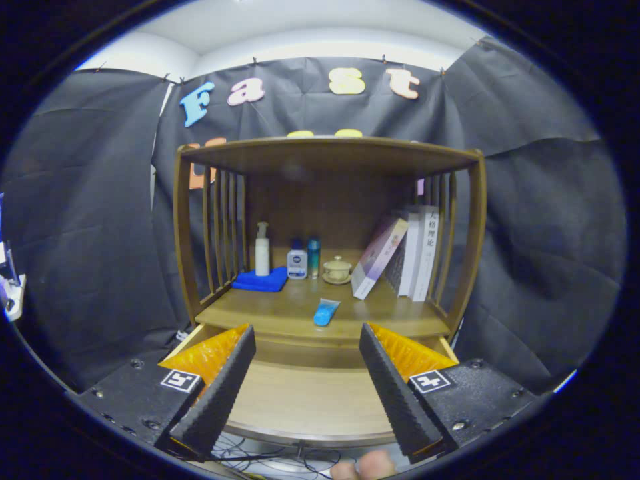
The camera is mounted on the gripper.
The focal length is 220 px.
Between point (427, 214) and point (195, 324), the more distant from the lens is point (427, 214).
The photo places point (489, 281) at a depth of 72 cm.
The camera depth at point (183, 187) is 32 cm.
The camera sees point (465, 337) at a depth of 77 cm.
For point (311, 393) versus point (381, 289), closer to the camera is point (311, 393).
Taking depth into account, point (427, 214) and point (183, 187) are 51 cm apart.
